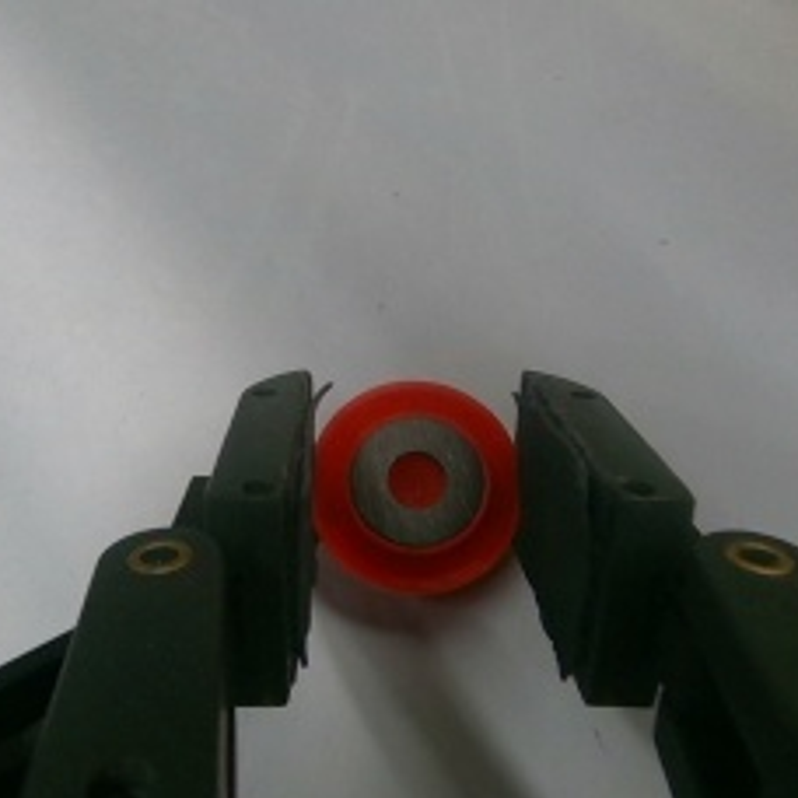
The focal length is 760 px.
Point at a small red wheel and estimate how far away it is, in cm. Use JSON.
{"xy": [386, 558], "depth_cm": 9.3}
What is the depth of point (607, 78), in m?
0.15
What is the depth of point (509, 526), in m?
0.09
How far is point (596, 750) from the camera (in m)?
0.10
